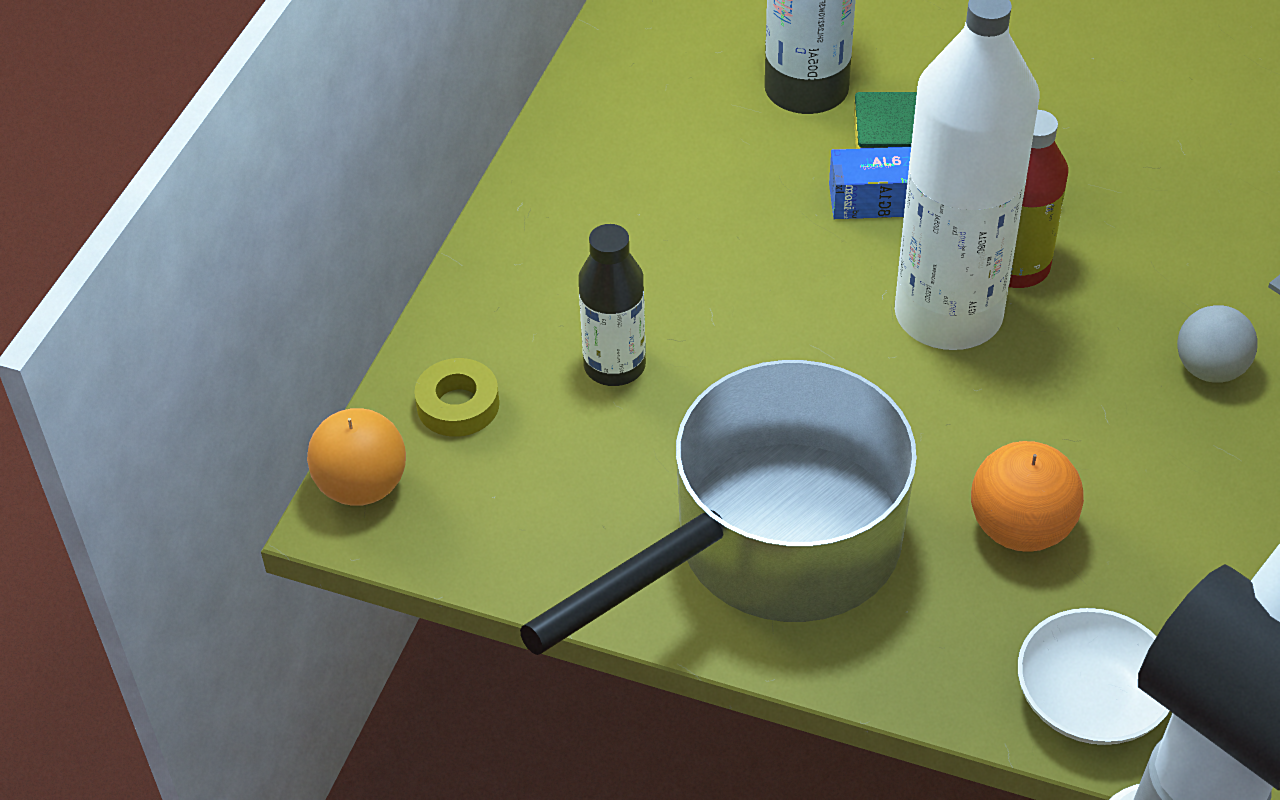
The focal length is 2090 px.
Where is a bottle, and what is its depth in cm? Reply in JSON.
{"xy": [612, 309], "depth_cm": 158.3}
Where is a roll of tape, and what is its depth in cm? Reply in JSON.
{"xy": [458, 414], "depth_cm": 160.9}
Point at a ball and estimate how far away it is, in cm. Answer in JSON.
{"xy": [1217, 343], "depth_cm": 159.6}
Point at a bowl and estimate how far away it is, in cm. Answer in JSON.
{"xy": [1089, 676], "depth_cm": 146.0}
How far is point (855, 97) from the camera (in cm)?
182.8
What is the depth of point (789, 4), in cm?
176.8
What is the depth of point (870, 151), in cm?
176.0
